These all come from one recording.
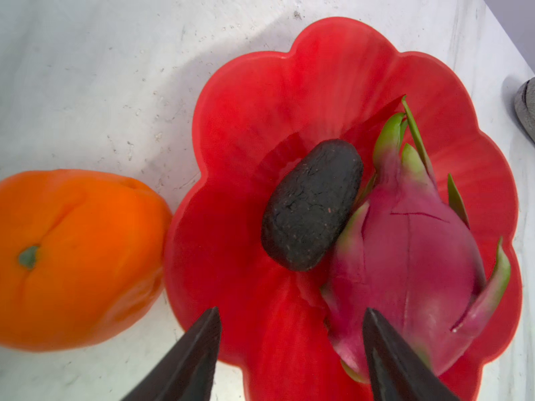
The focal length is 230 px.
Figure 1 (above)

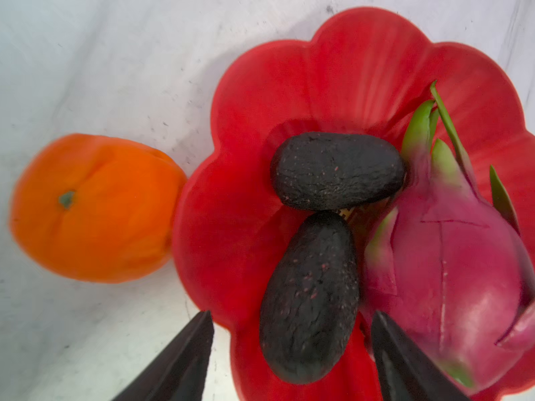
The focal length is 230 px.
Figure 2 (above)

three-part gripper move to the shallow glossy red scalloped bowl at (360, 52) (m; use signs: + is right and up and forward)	0.048, 0.103, 0.124
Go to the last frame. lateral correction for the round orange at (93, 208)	left
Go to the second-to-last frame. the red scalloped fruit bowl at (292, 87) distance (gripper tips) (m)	0.133
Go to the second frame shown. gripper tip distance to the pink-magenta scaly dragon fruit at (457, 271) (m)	0.078
